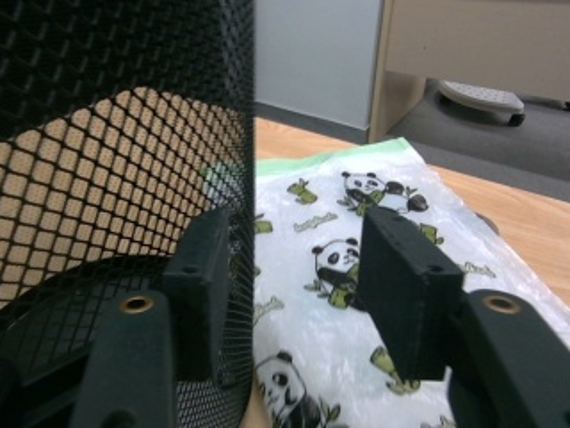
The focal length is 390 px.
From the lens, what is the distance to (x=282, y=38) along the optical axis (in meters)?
1.582

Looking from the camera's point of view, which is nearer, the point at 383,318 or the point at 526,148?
the point at 383,318

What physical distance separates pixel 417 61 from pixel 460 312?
1.477m

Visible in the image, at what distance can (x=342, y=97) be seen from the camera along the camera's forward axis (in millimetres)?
1585

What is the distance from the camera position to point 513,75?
1229mm

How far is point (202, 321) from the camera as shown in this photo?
0.237 ft

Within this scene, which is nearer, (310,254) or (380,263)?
(380,263)

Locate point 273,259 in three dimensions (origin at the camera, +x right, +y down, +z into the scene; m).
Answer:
(-0.009, 0.035, 0.301)

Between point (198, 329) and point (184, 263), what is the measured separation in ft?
0.042

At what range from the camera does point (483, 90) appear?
171.8 cm

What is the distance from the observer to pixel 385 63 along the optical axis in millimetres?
1444

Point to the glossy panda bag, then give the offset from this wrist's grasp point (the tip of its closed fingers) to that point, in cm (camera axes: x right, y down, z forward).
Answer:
(332,259), offset (3.4, 2.7, 18.9)

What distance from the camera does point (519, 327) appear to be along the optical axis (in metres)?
0.065

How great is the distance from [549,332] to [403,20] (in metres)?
1.478

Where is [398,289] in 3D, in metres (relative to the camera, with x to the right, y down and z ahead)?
(0.024, 0.016, 0.083)

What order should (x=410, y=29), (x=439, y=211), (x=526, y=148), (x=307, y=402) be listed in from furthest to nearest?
(x=526, y=148), (x=410, y=29), (x=439, y=211), (x=307, y=402)

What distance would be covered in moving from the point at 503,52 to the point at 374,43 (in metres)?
0.408

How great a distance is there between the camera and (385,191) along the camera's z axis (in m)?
0.375
